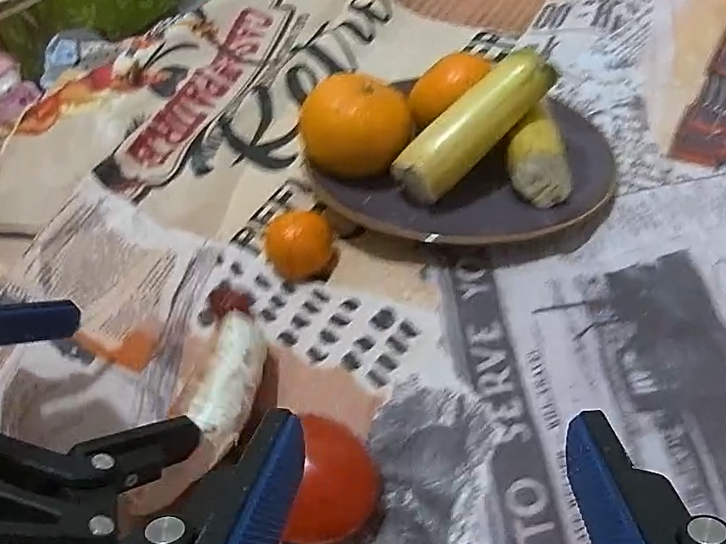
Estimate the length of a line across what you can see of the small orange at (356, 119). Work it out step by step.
Actual size: about 6.4 cm
Edge pixels: (323, 171), (383, 80)
Size in the image = sqrt((383 - 323)^2 + (171 - 80)^2) = 109 px
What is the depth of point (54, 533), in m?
0.109
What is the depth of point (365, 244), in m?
0.307
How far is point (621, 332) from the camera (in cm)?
25.8
